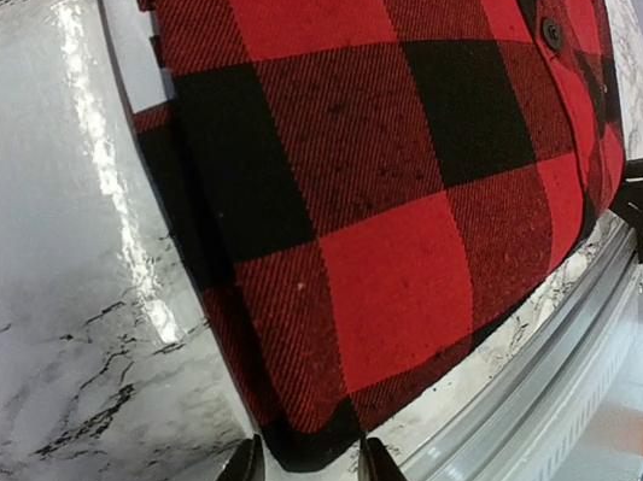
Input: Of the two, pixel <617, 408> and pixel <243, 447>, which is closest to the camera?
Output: pixel <243, 447>
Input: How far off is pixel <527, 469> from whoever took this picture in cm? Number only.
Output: 19.0
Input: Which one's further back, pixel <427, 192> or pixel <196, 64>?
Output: pixel <427, 192>
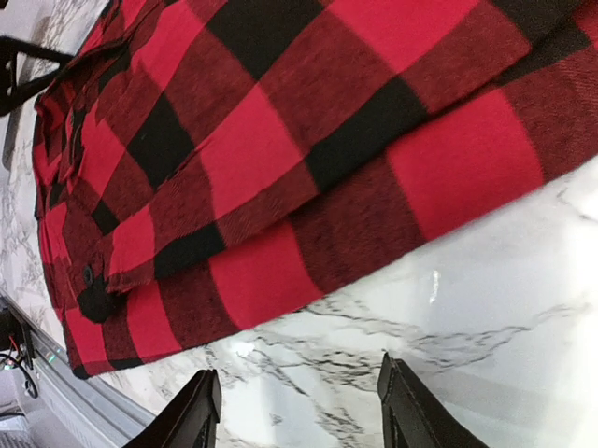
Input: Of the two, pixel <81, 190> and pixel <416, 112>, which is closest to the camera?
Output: pixel <416, 112>
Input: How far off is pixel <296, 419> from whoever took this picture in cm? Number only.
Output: 11.3
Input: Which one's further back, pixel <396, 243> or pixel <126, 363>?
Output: pixel <126, 363>
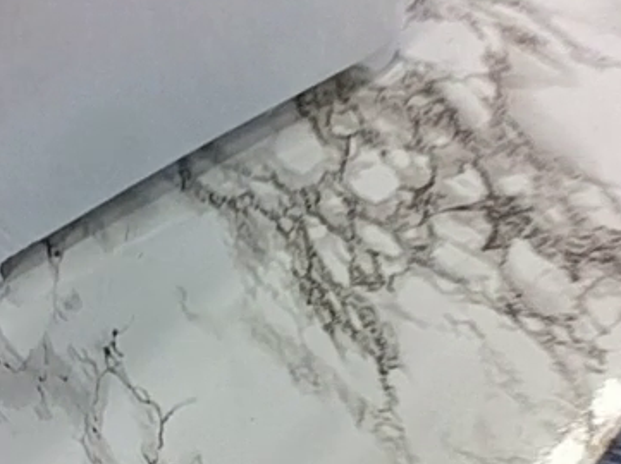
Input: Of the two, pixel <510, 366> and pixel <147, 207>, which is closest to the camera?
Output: pixel <510, 366>
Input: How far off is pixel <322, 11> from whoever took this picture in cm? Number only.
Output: 25.3
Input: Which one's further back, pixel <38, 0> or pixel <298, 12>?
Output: pixel <298, 12>
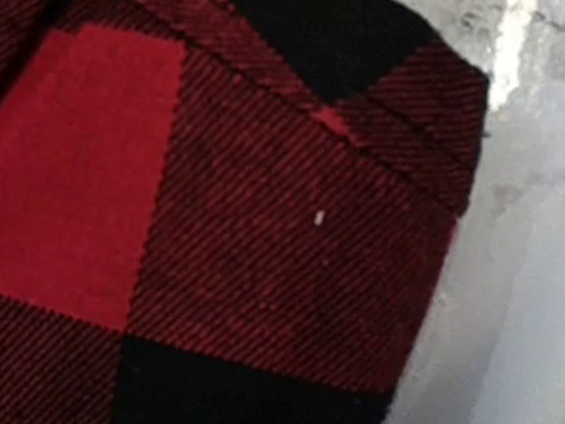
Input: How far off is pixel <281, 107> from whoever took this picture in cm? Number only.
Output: 7.6
